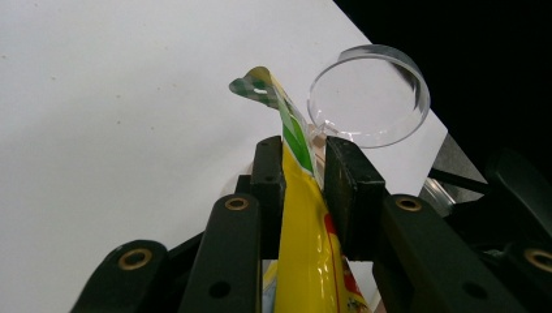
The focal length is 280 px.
[request] closer one? the surface at column 139, row 110 / the surface at column 339, row 89
[reply] surface at column 339, row 89
[request] Depth reading at the surface at column 130, row 248? Give it in metres.
[reply] 0.062
[request] Depth comparison between the surface at column 359, row 85 and the surface at column 335, row 168: which is farther?
[reply] surface at column 359, row 85
[request] Depth estimate for the surface at column 108, row 71, please. Give it in metres.
[reply] 0.269
[request] Is the surface at column 276, row 193 less than 0.1 m out from the lens?
[reply] Yes
[request] What is the true 3D distance from the surface at column 339, row 89 to the surface at column 108, row 71? Give it in metres.
[reply] 0.219
